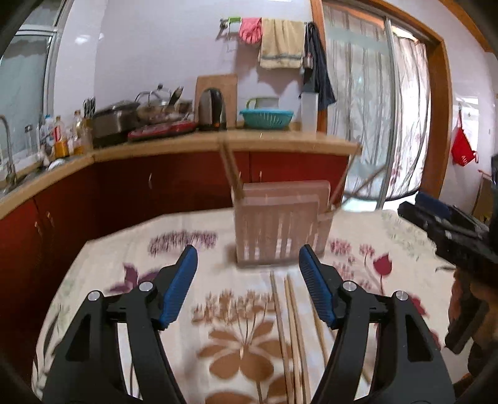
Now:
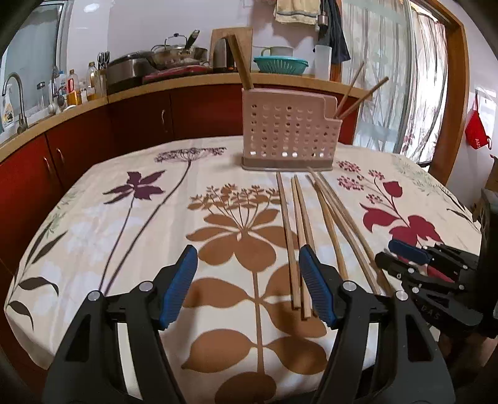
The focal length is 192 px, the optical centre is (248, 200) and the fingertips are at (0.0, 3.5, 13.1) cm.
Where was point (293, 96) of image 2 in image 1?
[285, 205]
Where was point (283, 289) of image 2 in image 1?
[281, 394]
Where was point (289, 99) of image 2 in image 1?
[281, 206]
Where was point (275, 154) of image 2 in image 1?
[268, 255]
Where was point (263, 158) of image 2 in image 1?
[256, 261]
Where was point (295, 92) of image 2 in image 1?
[287, 195]
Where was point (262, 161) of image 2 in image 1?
[256, 262]
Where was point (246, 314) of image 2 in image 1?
out of view
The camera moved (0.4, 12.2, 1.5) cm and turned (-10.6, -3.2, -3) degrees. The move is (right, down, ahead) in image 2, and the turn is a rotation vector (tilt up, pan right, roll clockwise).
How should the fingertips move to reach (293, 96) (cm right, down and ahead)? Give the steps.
Same point in image 1: (285, 205)
Lens distortion: too large to triangulate
Depth by eye ≈ 26.9 cm
Right of the camera ≈ 7.1 cm
Down from the camera ≈ -16.6 cm
Offset = (right, down, depth) − fingertips = (7.1, -16.6, 26.9) − (0.0, 3.5, 13.1) = (7.1, -20.1, 13.8) cm
If I closed now, would that point be between the fingertips? no
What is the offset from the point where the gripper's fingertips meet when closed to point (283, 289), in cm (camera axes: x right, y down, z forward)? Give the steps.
Same point in image 1: (281, 394)
Lens distortion: too large to triangulate
Depth by eye ≈ 16.2 cm
Right of the camera ≈ 3.2 cm
Down from the camera ≈ 8.2 cm
Offset = (right, down, depth) − fingertips = (3.2, 8.2, 16.2) − (0.0, 3.5, 13.1) = (3.2, 4.7, 3.1) cm
If I closed now, would that point be between the fingertips? no
